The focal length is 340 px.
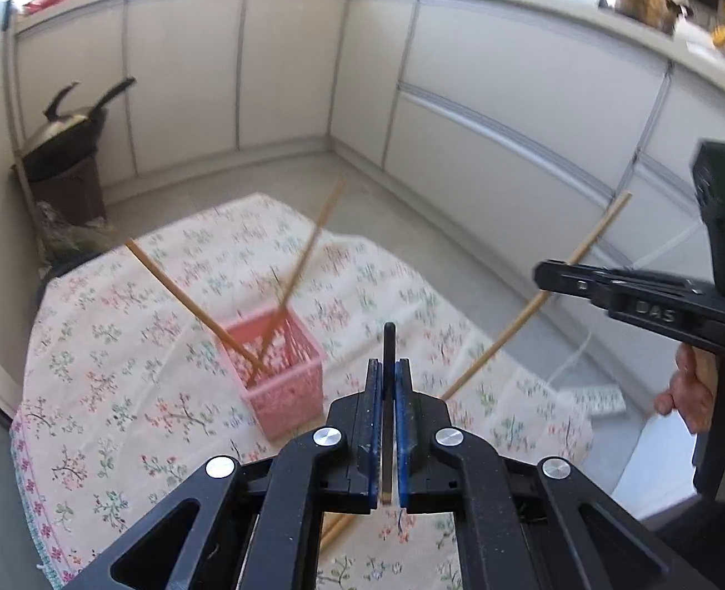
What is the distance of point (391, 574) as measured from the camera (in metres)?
0.229

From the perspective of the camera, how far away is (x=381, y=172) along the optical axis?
1212 millimetres

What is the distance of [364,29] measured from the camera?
947mm

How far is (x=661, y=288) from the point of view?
0.388 feet

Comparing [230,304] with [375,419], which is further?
[230,304]

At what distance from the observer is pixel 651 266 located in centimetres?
52.9

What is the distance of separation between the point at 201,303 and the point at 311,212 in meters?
0.728

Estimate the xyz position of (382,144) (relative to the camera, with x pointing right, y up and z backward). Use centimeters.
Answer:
(6.4, 52.8, -112.5)

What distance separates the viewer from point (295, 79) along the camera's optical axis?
1.100m

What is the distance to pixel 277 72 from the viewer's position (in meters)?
1.043

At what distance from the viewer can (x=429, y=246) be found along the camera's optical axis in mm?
1029

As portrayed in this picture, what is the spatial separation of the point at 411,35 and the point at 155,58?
818 mm

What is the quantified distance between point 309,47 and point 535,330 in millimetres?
1237

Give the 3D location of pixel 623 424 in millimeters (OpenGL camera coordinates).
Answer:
(642, -331, -625)

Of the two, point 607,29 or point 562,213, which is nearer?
point 607,29

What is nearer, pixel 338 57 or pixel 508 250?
pixel 508 250

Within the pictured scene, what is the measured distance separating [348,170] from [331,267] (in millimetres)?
951

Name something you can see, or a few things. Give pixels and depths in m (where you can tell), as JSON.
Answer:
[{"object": "bench", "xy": [114, 368], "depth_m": 0.329}, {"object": "black chopstick", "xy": [389, 351]}]
